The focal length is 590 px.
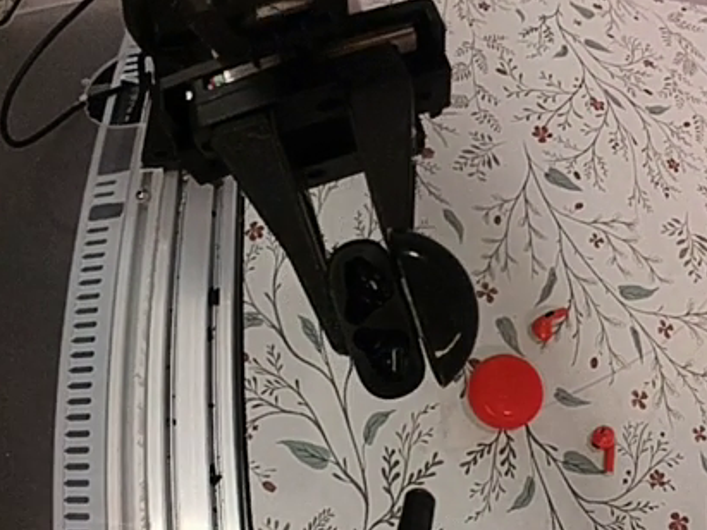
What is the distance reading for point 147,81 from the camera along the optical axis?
1.642 feet

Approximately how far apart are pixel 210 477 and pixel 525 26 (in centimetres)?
50.2

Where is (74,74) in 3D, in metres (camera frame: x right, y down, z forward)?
(-0.273, -0.184, 0.509)

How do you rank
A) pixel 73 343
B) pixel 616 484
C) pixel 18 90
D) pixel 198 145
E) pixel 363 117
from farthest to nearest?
pixel 18 90
pixel 73 343
pixel 616 484
pixel 198 145
pixel 363 117

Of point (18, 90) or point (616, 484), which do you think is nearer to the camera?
point (616, 484)

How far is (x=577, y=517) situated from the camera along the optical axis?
0.33 m

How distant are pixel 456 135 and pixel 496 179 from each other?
0.05 m

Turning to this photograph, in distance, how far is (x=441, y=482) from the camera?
342 mm

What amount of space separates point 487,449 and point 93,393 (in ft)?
0.86

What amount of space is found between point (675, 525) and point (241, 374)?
309mm

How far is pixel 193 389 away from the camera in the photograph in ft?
1.21

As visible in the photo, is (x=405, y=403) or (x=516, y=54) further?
(x=516, y=54)

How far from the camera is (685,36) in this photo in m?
0.56

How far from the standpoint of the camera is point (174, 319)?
0.39 m

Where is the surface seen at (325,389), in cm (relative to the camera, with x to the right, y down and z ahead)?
(-1.8, 7.9, 37.0)

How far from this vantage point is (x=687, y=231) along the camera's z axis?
433 millimetres

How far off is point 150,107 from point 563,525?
456 millimetres

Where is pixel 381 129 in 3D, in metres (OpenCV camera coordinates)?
(0.008, -0.041, 0.175)

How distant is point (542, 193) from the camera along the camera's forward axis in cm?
44.6

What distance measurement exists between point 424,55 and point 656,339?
0.30 meters

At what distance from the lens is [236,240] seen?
16.78 inches

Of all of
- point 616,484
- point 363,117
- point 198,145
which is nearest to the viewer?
point 363,117
